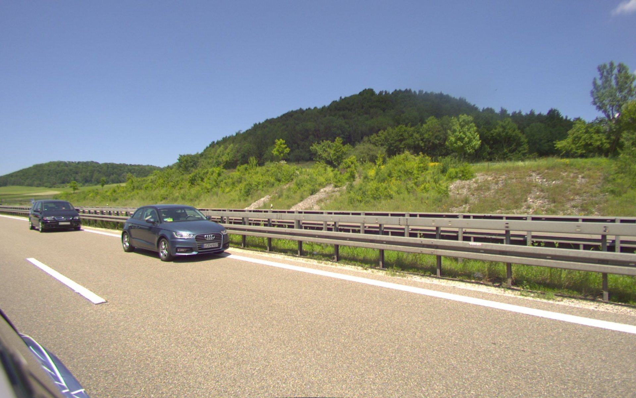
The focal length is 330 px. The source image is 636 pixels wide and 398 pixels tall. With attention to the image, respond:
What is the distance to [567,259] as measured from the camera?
16.9 feet

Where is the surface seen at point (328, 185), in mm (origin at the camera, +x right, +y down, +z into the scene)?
(2168, -1697, 46464)

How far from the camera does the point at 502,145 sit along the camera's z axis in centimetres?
7642

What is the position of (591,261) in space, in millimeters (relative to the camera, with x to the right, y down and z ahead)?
(4141, 926, 4924)

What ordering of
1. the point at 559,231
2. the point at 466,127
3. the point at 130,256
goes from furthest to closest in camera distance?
the point at 466,127 > the point at 130,256 > the point at 559,231

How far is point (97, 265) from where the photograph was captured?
26.2 ft

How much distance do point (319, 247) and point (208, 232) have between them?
330cm

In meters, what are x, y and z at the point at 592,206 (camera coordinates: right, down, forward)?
(19.13, 0.54, 22.63)

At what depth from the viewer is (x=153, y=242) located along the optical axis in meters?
8.64

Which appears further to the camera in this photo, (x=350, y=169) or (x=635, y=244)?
(x=350, y=169)

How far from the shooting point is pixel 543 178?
2922cm

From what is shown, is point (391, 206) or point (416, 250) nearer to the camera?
point (416, 250)

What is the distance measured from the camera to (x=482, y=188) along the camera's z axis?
30.7 m

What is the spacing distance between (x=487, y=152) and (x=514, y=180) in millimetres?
50368

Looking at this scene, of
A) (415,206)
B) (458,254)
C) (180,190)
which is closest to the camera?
(458,254)

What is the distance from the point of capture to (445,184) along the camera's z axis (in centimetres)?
3335

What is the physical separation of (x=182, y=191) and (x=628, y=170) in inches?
2803

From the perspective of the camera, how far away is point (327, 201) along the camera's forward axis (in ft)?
132

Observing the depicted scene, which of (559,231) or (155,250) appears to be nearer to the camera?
(559,231)

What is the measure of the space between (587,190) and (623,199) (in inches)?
103

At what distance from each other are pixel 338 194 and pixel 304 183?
720 centimetres

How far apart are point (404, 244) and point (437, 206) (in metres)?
24.7

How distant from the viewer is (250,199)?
5075cm
